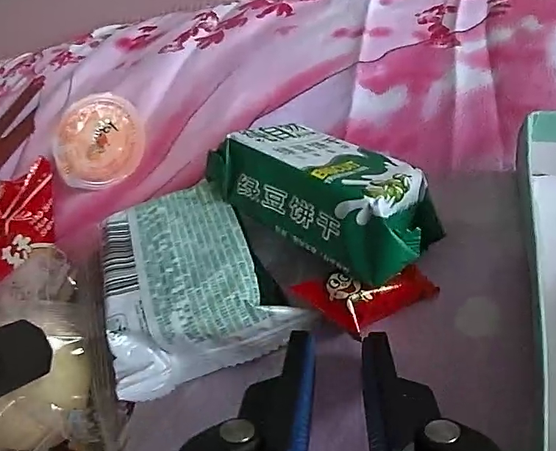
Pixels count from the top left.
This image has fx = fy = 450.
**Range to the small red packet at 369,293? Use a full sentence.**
Relative to the camera, the small red packet at 369,293 sits at a depth of 5.1 inches.

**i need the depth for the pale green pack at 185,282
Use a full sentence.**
The picture puts the pale green pack at 185,282 at a depth of 5.4 inches.

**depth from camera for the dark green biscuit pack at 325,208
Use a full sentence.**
Seen from the camera, the dark green biscuit pack at 325,208 lies at a depth of 5.0 inches.

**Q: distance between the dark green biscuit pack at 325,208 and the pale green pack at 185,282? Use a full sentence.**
A straight line from the dark green biscuit pack at 325,208 to the pale green pack at 185,282 would be 1.9 inches long.

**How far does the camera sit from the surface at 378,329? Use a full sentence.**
From the lens, the surface at 378,329 is about 5.3 inches away.

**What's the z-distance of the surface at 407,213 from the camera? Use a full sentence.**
The range from the camera to the surface at 407,213 is 5.1 inches.

